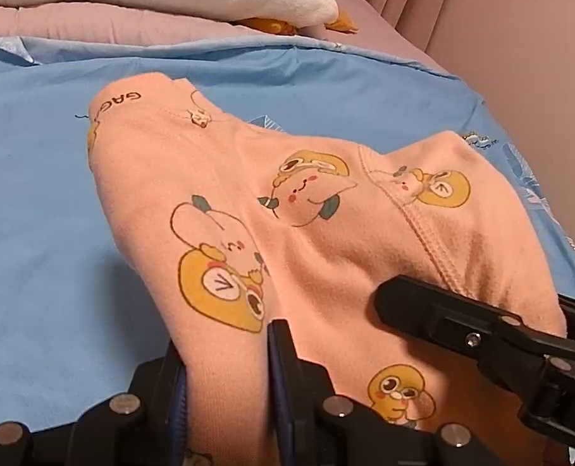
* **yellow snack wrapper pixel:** not in frame
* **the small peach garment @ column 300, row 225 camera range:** 14.7 cm
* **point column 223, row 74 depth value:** 51.8 cm
